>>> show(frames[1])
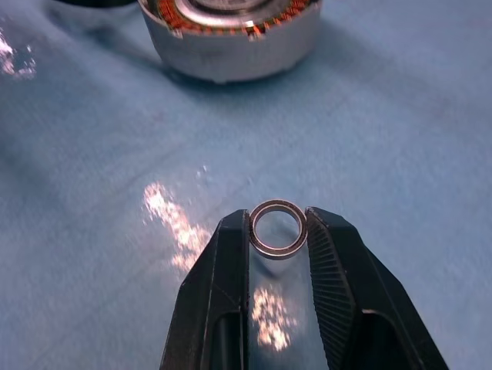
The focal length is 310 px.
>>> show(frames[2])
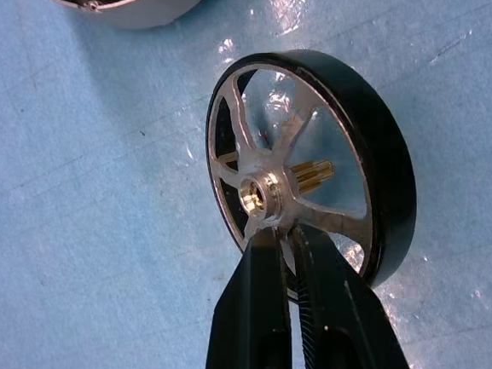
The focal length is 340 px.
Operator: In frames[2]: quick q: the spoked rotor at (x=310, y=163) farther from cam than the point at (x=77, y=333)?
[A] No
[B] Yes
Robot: A
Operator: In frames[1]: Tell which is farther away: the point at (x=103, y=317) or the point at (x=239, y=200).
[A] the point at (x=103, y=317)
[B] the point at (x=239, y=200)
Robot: B
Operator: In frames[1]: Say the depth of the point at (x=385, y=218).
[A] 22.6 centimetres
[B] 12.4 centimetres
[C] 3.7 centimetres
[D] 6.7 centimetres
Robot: B
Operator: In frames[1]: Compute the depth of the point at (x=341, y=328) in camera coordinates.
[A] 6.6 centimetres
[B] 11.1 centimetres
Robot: A
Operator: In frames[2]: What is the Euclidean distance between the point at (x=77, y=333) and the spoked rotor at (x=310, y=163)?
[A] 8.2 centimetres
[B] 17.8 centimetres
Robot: B
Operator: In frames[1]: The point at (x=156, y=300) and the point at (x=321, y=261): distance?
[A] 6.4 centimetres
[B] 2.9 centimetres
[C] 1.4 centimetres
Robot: A
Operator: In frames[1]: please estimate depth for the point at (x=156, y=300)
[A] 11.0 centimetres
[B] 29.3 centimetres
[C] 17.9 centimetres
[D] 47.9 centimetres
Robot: A
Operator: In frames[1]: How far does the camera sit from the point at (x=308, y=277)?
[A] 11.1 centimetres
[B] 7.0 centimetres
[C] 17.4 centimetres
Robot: A
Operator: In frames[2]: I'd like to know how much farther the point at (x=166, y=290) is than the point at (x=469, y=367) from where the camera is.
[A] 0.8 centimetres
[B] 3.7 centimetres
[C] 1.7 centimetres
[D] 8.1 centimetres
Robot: B
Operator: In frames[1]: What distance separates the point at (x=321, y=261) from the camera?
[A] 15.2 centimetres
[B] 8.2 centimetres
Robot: B
